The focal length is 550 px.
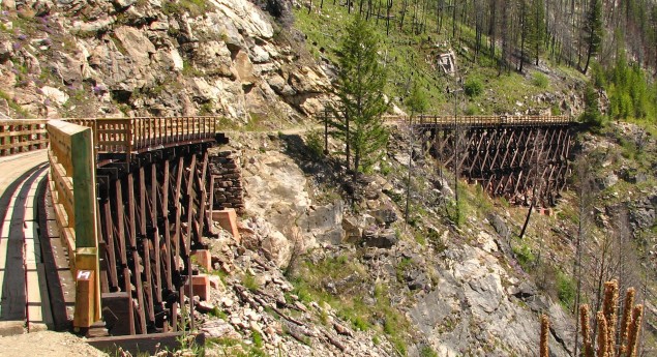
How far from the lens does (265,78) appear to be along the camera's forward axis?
31.2 metres

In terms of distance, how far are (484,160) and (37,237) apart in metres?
36.4

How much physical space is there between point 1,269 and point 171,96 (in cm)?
1980

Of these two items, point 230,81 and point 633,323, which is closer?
point 633,323

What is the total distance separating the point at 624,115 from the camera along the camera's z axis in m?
67.6

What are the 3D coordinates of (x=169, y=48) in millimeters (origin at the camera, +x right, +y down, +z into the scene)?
(-7562, -6187, 26031)

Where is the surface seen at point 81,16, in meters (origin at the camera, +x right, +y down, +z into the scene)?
(-10.85, -7.13, 24.06)

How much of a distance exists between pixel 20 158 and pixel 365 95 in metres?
15.9

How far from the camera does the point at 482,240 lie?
101 ft

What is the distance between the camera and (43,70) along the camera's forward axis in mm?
21750

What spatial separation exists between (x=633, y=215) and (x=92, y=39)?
4642cm

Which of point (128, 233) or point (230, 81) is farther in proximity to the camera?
point (230, 81)

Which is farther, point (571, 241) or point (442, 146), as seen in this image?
point (571, 241)

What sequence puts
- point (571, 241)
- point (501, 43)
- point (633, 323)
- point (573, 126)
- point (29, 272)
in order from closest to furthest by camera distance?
point (29, 272) < point (633, 323) < point (571, 241) < point (573, 126) < point (501, 43)

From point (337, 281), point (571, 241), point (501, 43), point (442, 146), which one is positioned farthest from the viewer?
point (501, 43)

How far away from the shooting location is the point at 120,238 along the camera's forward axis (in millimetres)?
10438

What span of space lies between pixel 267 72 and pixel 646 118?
59.9 metres

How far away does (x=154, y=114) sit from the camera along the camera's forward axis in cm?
2395

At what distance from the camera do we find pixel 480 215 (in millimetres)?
33906

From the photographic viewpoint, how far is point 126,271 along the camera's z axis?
34.6 feet

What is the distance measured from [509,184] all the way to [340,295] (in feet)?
87.2

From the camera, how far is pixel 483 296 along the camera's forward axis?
26.4 meters

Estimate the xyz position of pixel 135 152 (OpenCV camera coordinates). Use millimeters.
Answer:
(-3916, -524, 11102)
